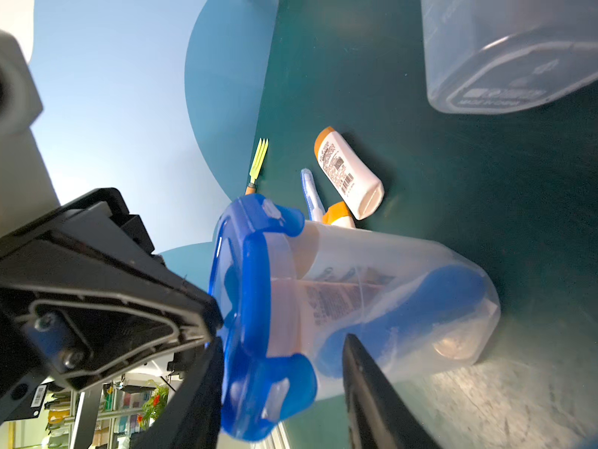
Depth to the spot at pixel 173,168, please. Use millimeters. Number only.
646

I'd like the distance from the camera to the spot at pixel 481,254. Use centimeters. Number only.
16.2

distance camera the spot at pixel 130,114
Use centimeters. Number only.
56.9

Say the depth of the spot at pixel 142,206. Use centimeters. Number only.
64.6

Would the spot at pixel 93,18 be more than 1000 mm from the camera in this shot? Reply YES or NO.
NO

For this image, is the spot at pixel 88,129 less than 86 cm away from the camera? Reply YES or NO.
YES

